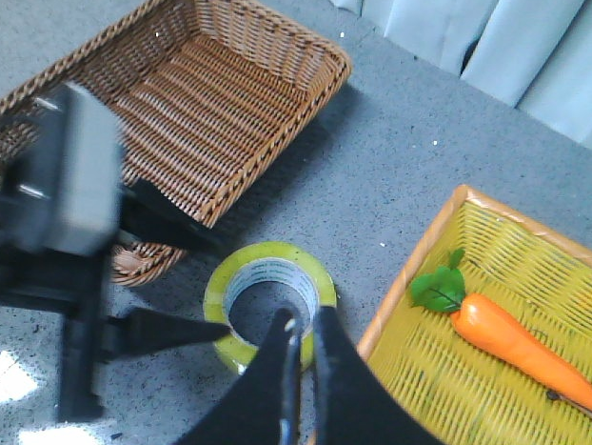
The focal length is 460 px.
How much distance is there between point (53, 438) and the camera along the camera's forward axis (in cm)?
37.0

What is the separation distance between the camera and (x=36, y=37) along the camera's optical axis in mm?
579

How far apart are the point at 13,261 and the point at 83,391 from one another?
0.07 meters

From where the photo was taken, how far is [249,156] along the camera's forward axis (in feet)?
1.64

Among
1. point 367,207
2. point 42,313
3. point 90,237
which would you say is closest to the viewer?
point 90,237

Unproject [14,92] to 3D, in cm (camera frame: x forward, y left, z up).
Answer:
(44.7, 26.7, 12.3)

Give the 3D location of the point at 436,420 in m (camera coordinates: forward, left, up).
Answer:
(0.386, -0.115, -0.162)

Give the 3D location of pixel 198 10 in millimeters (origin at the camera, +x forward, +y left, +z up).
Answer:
(567, 118, 257)

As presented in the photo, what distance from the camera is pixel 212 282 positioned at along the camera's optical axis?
0.39 metres

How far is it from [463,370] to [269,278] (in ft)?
0.62

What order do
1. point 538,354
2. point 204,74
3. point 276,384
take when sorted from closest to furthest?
point 276,384, point 538,354, point 204,74

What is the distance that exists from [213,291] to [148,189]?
0.432 feet

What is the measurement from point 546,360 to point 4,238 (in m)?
0.39

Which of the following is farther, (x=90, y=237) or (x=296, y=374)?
(x=90, y=237)

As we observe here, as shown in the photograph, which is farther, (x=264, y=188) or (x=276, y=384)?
(x=264, y=188)

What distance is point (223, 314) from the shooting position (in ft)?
1.23

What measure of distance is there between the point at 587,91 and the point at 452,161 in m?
0.17

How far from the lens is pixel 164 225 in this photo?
11.41 inches

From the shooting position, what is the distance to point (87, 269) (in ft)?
0.80

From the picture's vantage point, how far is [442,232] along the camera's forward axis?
1.349 ft

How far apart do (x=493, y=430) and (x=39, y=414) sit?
14.39 inches

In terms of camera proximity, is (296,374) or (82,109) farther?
(82,109)

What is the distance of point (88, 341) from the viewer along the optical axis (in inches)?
9.41
